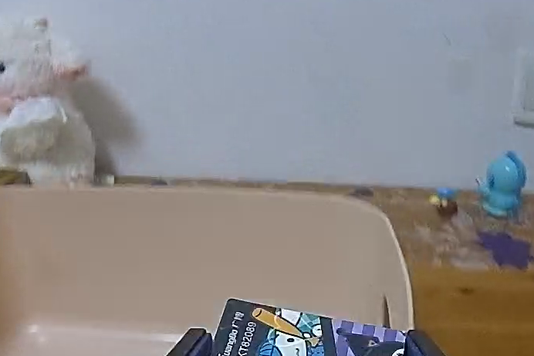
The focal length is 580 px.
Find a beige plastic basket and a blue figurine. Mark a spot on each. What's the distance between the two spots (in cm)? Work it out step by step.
Beige plastic basket: at (65, 283), depth ≈ 37.6 cm
Blue figurine: at (502, 186), depth ≈ 57.7 cm
Difference in the image plane ≈ 37.9 cm
Depth difference = 57.7 - 37.6 = 20.1 cm
Distance = sqrt(difference in the image plane^2 + depth difference^2) = sqrt(37.9^2 + 20.1^2) = 42.9 cm
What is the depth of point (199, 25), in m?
0.61
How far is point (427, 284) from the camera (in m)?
0.47
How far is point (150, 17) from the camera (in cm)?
60.3
